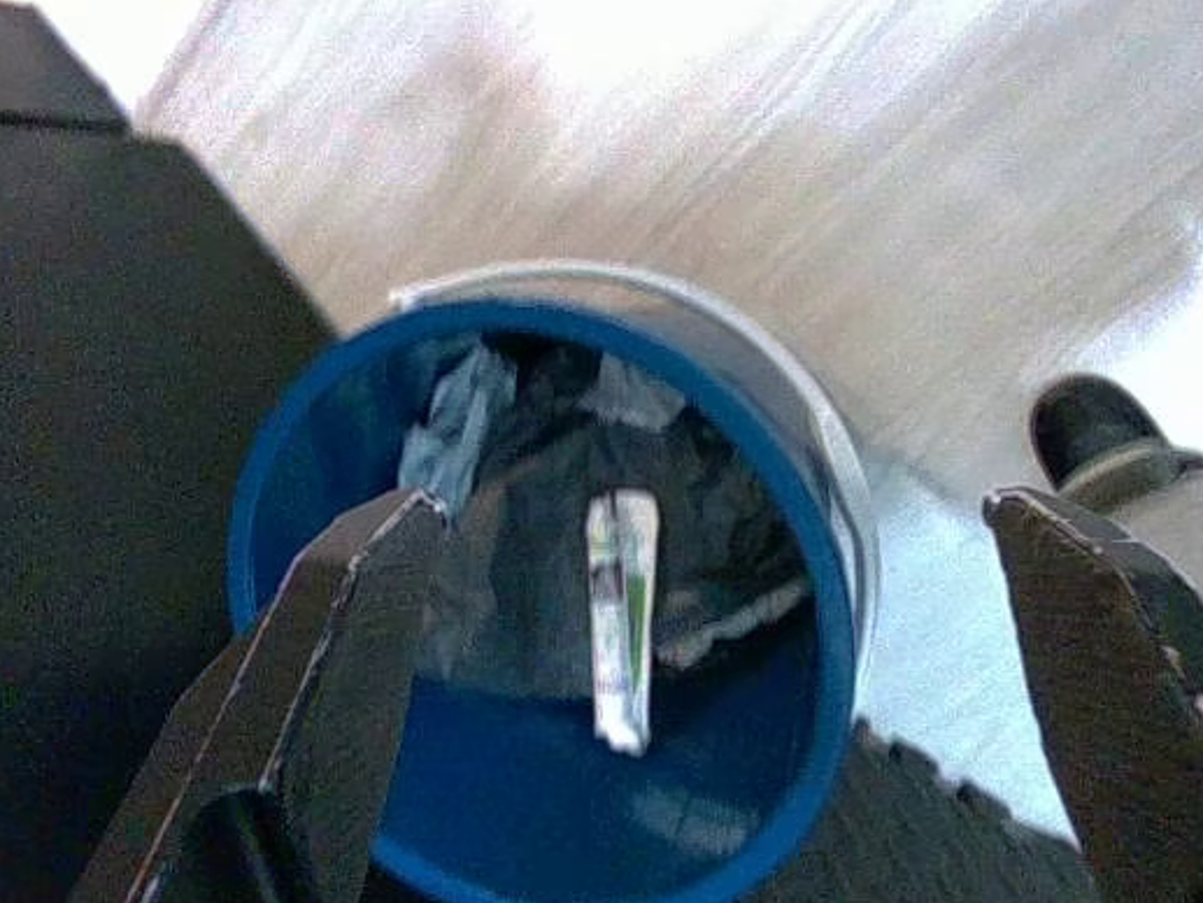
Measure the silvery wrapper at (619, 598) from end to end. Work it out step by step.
True span ≈ 14.8 cm
Edge pixels: (611, 747), (625, 487)
Span in the image = √((625 - 611)² + (747 - 487)²) = 260 px
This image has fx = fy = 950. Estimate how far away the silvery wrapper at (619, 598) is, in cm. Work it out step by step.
Distance from the camera = focal length · true span / span in the image = 950 · 14.8 / 260 = 54.1 cm
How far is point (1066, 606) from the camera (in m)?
0.095
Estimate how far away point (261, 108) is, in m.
0.775
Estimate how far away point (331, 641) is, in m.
0.079
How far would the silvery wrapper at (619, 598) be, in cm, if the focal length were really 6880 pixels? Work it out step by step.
Distance from the camera = focal length · true span / span in the image = 6880 · 14.8 / 260 = 391.6 cm
